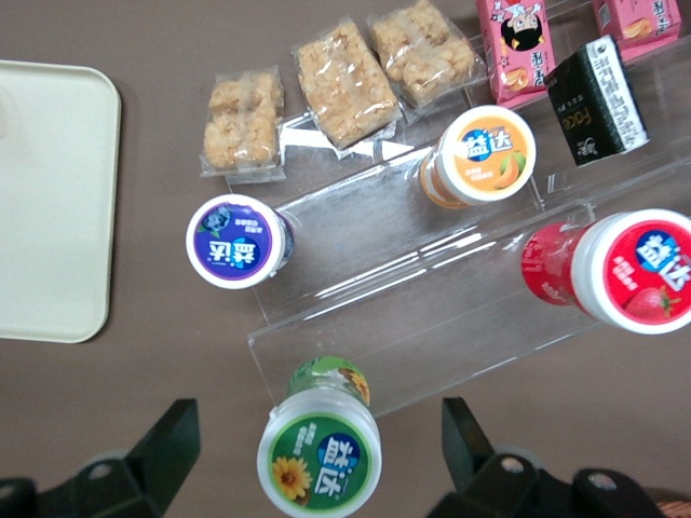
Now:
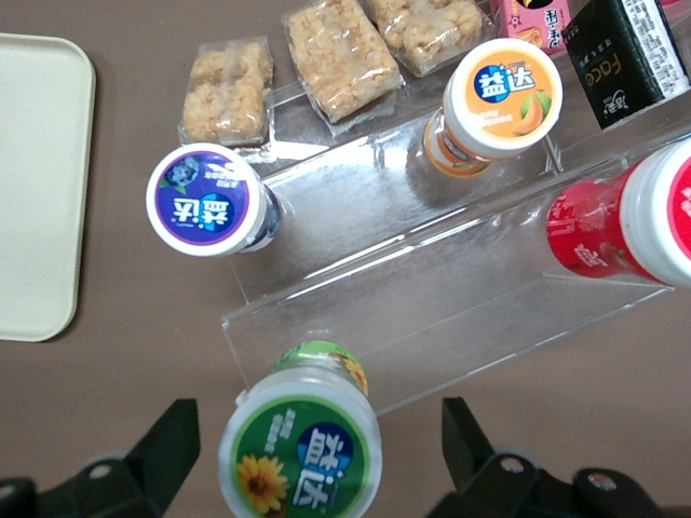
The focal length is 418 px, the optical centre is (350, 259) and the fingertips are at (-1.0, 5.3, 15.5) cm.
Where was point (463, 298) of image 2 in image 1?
[450, 320]
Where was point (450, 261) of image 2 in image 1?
[440, 290]
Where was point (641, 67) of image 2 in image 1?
[607, 123]
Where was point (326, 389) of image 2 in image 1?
[338, 407]
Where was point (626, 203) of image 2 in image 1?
[576, 261]
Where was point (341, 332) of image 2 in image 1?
[347, 348]
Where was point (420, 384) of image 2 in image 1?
[414, 390]
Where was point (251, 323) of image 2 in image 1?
[272, 340]
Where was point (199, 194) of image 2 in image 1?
[230, 238]
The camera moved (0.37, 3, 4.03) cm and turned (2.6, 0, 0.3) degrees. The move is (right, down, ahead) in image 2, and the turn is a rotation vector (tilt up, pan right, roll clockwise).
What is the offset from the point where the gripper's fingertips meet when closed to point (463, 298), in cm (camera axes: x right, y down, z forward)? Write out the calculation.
Match in image 1: (450, 320)
Lens distortion: small
Without the rotation = (450, 320) rotated by (-2.6, 0, -0.3) degrees = (451, 339)
Disparity in y = 339 - 298 = 41 px
Pixels from centre = 339 - 259 = 80 px
Depth = (focal length · move down - pixels from centre · move ahead) / disparity = (418 · 3 - 80 · 4.03) / 41 = (1254 - 322.4) / 41 = 931.6 / 41 = 22.7 cm
Right of the camera = (x - centre x) · depth / focal length = (463 - 350) · 22.7 / 418 = 6.1 cm
Down from the camera = (y - centre y) · depth / focal length = (298 - 259) · 22.7 / 418 = 2.1 cm
Offset = (right, down, depth) - fingertips = (6.1, 2.1, 22.7) - (-1.0, 5.3, 15.5) = (7.1, -3.2, 7.2) cm
Would closing now pinch that exact spot? no
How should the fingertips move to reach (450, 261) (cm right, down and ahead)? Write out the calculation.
Match in image 1: (440, 290)
Lens distortion: small
Without the rotation = (440, 290) rotated by (-2.6, 0, -0.3) degrees = (441, 309)
Disparity in y = 309 - 261 = 48 px
Pixels from centre = 309 - 259 = 50 px
Depth = (focal length · move down - pixels from centre · move ahead) / disparity = (418 · 3 - 50 · 4.03) / 48 = (1254 - 201.5) / 48 = 1052.5 / 48 = 21.9 cm
Right of the camera = (x - centre x) · depth / focal length = (450 - 350) · 21.9 / 418 = 5.2 cm
Down from the camera = (y - centre y) · depth / focal length = (261 - 259) · 21.9 / 418 = 0.1 cm
Offset = (right, down, depth) - fingertips = (5.2, 0.1, 21.9) - (-1.0, 5.3, 15.5) = (6.2, -5.2, 6.4) cm
Would closing now pinch that exact spot? no
